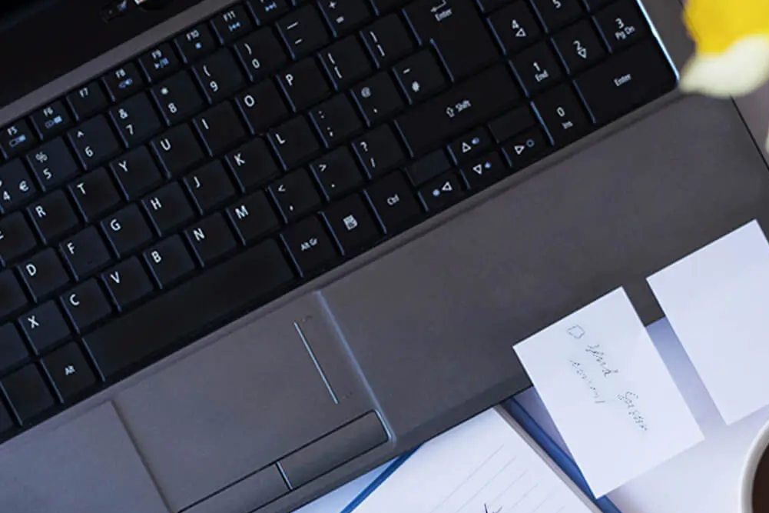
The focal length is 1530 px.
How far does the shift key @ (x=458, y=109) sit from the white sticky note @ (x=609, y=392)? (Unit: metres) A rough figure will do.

0.13 m

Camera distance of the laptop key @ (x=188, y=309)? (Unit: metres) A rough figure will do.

0.62 m

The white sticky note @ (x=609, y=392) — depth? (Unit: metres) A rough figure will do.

0.63 m

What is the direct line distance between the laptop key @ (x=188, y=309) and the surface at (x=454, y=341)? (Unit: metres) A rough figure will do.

0.11 m

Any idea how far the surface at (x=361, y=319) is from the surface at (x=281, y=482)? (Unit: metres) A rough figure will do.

0.07 m

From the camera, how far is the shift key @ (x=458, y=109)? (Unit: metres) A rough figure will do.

0.61 m

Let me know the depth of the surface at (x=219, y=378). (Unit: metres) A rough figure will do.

0.63 m

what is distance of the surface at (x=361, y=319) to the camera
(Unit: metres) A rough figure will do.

0.62 m

